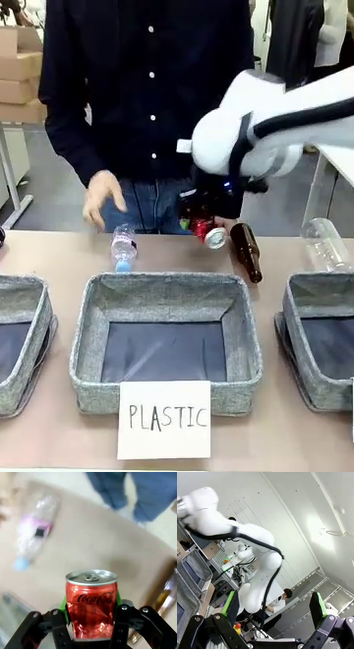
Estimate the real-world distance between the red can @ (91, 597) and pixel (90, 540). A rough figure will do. 14 cm
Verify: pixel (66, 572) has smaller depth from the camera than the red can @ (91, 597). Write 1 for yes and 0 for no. 0
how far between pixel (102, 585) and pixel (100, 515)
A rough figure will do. 15 cm
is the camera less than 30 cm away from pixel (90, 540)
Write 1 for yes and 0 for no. 1
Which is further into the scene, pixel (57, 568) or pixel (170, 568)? pixel (57, 568)
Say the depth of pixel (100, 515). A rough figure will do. 22 cm
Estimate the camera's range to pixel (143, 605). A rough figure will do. 22 cm
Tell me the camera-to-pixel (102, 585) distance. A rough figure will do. 11 cm
